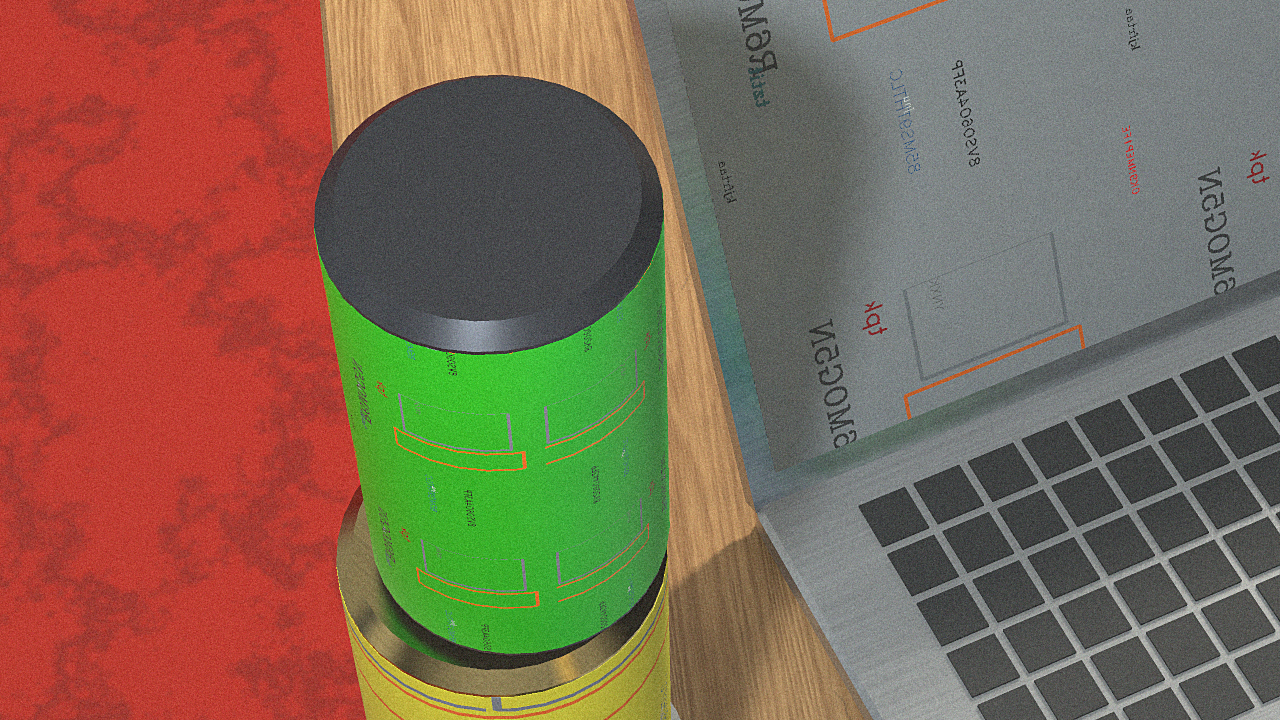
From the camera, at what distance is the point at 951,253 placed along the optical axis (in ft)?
2.873

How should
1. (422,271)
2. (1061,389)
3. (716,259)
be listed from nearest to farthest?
(422,271) → (716,259) → (1061,389)

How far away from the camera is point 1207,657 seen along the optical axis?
0.853m

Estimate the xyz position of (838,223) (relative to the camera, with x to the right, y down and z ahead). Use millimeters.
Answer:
(59, -41, 857)

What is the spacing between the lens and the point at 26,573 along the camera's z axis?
5.648ft

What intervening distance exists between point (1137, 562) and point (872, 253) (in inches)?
4.86

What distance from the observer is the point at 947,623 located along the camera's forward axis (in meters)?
0.861

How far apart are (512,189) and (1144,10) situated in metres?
0.378

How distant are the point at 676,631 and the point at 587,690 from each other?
0.247 metres

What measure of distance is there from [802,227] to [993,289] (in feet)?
0.234

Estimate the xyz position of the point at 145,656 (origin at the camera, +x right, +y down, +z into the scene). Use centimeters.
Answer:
(-29.0, 17.4, 168.8)

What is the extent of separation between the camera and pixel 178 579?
5.634 feet

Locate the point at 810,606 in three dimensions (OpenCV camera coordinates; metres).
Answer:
(0.051, 0.074, 0.868)

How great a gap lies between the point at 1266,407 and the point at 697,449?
17.9 cm

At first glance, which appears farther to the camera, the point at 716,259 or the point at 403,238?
the point at 716,259

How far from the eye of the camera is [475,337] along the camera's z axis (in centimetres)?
52.4

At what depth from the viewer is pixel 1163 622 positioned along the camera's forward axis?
86.1 cm

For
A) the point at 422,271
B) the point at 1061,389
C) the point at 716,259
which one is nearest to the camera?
the point at 422,271

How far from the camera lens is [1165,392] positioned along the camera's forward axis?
0.907 meters

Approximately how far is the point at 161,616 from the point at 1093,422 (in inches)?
36.11

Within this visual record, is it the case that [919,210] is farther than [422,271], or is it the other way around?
[919,210]

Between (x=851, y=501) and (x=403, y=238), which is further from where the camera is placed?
(x=851, y=501)

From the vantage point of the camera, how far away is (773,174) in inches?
33.18
